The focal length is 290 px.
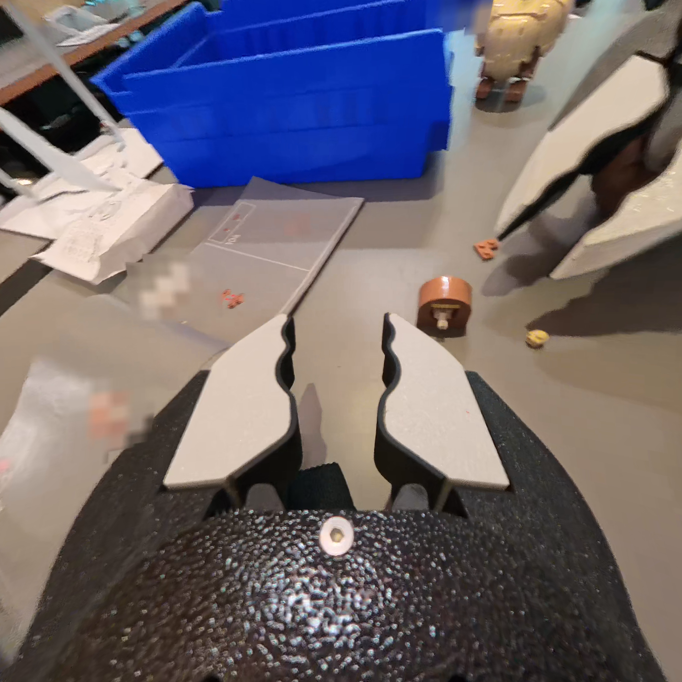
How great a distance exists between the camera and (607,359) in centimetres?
16.2

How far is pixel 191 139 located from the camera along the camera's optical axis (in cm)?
27.2

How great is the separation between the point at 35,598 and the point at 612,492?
28.5cm

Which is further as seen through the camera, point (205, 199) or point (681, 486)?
point (205, 199)

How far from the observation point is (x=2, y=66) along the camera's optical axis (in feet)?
3.928

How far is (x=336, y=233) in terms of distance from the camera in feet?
0.794

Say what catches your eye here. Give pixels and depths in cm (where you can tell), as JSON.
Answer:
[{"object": "grey mat", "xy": [277, 237]}, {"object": "blue bin", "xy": [288, 107], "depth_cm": 23.2}, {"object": "grey table", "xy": [368, 280], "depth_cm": 21.8}]

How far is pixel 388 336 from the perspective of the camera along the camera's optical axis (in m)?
0.121

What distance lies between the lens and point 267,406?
7.8cm

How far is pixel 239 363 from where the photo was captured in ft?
0.309

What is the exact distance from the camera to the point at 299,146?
0.262 metres

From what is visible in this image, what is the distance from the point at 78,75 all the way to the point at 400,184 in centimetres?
186.7

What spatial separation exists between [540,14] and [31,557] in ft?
1.766

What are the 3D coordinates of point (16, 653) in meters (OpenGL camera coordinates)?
(-0.153, -0.147, -0.135)

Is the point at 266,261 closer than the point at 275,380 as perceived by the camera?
No

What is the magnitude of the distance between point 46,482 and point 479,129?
455 mm

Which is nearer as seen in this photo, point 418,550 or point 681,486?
point 418,550

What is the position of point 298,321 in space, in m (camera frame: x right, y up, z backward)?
(-0.031, 0.014, -0.209)
